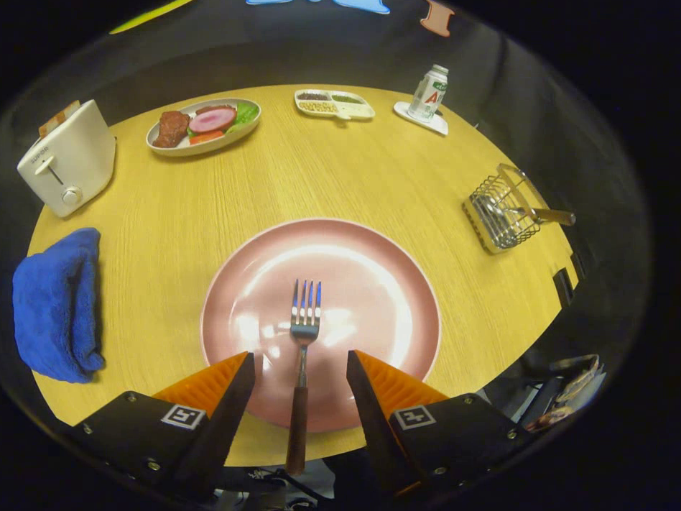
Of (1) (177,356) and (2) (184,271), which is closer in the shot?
(1) (177,356)

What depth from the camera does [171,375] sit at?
0.448ft

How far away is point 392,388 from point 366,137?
40.1 centimetres

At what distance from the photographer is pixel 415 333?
0.645 ft

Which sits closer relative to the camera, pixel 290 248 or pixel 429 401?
pixel 429 401

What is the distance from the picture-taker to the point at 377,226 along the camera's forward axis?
26.0cm

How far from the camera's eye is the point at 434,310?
195mm

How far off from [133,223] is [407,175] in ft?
1.235

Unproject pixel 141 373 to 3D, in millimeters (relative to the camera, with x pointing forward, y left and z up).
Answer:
(127, 173, -122)

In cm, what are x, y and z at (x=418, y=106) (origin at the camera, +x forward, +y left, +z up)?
(43.1, -20.3, 40.4)

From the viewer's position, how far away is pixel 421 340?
0.191m

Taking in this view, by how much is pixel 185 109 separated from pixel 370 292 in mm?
458

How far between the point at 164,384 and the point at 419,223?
33.4 cm

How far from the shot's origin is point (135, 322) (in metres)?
0.148

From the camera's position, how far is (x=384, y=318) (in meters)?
0.202

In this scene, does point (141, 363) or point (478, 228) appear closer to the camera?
point (141, 363)

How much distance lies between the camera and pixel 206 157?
26.3 cm

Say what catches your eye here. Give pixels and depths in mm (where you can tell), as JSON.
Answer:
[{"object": "wire cutlery holder", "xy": [501, 211]}, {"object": "divided tray", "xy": [335, 104], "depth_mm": 384}, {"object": "pink plate", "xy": [387, 283], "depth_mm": 216}, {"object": "small bottle", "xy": [427, 93]}, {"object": "white toaster", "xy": [68, 158]}, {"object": "fork", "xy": [304, 333], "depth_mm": 177}]
